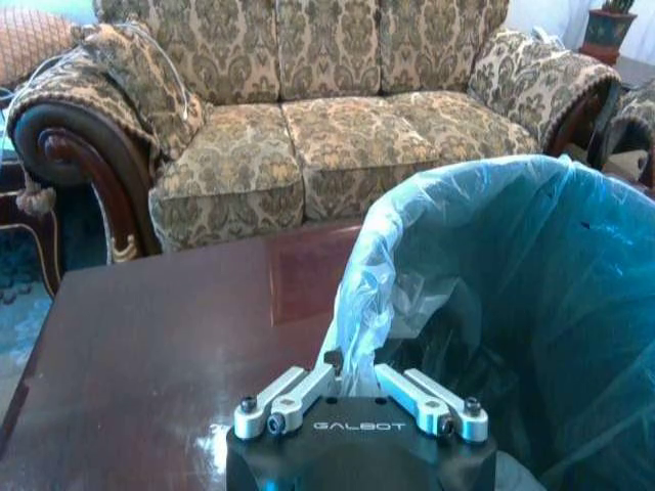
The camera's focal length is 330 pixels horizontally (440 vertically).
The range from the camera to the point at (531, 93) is 1.51 m.
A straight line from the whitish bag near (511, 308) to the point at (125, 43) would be 1.29 m long.
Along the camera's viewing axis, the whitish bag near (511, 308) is 0.29 m out.
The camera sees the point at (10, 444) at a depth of 0.49 m.
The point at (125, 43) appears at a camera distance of 1.10 m.
